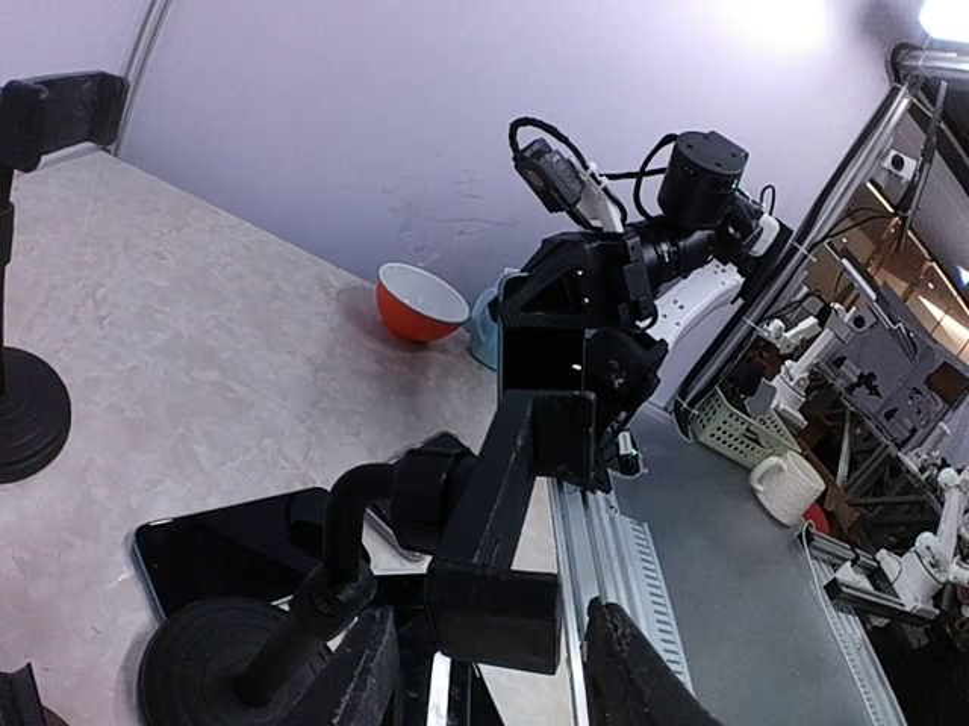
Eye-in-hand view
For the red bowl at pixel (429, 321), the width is 10.8cm.
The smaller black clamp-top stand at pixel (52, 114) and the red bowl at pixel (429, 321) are 43.7cm apart.
